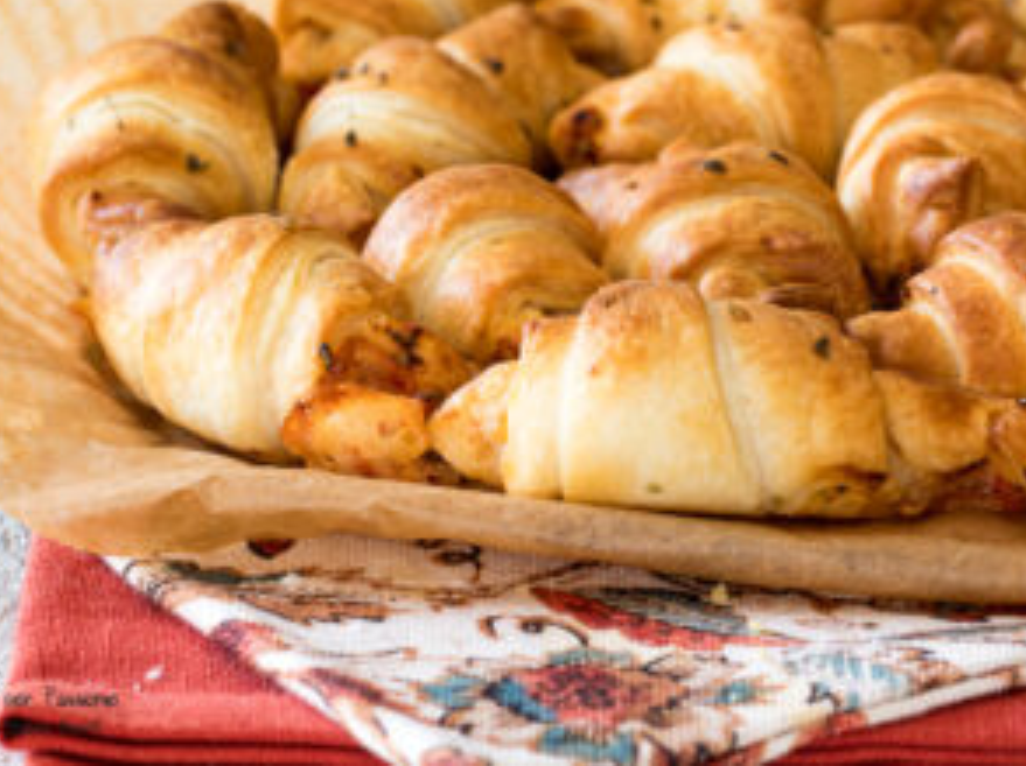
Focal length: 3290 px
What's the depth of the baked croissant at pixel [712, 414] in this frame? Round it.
approx. 0.43 m

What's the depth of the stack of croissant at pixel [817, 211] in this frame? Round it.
approx. 0.48 m

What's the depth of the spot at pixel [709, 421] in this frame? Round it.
approx. 0.43 m

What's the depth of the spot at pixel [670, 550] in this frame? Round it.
approx. 0.43 m

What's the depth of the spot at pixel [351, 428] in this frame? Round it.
approx. 0.44 m

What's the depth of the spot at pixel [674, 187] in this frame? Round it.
approx. 0.48 m

